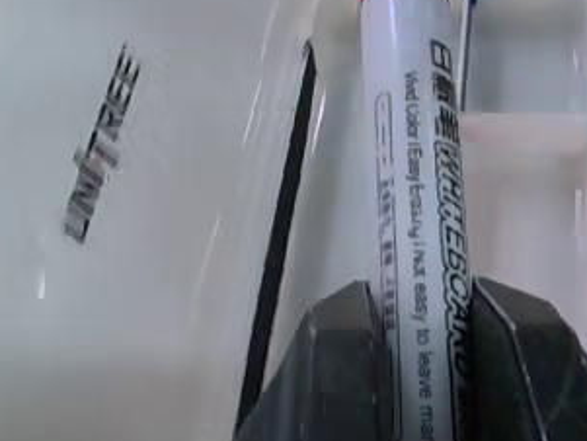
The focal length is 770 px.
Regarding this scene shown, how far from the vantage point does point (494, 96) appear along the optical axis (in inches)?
9.15

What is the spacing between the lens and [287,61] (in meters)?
0.247

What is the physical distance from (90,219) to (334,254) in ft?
0.207

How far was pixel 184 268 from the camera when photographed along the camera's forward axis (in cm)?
19.9

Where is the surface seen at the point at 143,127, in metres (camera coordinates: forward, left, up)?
(0.202, 0.038, 0.023)

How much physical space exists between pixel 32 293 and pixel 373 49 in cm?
10.0

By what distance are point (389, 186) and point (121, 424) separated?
0.105 meters

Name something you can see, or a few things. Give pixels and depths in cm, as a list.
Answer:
- red marker (414,207): 9.3 cm

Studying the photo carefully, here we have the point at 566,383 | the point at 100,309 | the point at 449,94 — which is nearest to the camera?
the point at 566,383

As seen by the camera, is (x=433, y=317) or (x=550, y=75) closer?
(x=433, y=317)

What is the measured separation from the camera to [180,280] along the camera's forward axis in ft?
0.648

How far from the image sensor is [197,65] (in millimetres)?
221

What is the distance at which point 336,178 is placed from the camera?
222mm

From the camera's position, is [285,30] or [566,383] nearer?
[566,383]

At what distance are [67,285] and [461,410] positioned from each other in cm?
11.4

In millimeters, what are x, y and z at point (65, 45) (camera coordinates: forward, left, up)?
(192, 54, 42)

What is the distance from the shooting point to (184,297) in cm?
19.6

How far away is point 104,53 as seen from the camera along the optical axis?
0.654 feet
